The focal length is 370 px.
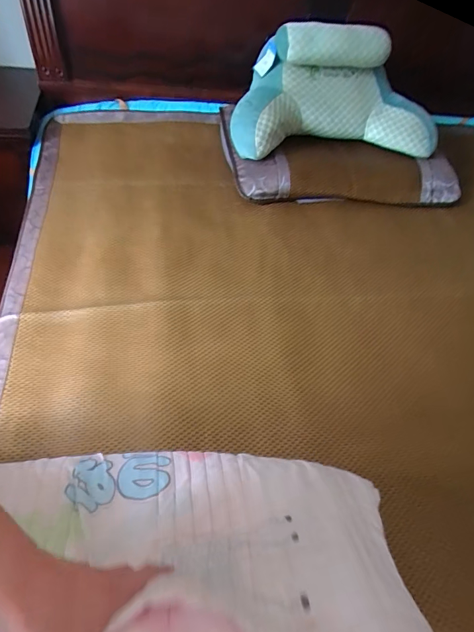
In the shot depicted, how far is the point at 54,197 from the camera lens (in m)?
1.011

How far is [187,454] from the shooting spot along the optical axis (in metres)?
0.556

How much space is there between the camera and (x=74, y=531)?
0.460m

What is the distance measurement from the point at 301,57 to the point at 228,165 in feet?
1.183

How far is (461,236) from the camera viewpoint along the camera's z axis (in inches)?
41.40

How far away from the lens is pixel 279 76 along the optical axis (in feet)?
3.497

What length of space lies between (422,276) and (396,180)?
14.63 inches

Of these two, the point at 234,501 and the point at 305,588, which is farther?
the point at 234,501

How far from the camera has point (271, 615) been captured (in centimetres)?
32.5

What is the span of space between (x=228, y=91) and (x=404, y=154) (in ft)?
2.269

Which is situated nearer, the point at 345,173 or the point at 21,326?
the point at 21,326

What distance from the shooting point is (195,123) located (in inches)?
48.07

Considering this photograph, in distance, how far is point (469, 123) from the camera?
4.361ft

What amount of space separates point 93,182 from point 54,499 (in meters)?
0.827

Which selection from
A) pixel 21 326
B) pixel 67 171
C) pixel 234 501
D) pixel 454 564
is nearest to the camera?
pixel 234 501

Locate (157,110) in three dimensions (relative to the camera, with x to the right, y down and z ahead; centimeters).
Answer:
(-25.4, -66.1, 119.1)

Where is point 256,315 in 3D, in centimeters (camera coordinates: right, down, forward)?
(4.4, -0.1, 83.6)

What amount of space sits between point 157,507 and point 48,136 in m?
1.090

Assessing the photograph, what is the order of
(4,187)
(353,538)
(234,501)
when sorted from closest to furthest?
(353,538) < (234,501) < (4,187)

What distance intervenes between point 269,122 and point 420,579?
1.029 metres

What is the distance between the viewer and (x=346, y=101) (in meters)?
1.098

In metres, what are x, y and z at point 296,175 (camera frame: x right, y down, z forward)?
(0.166, -0.393, 1.039)

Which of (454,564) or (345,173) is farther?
(345,173)
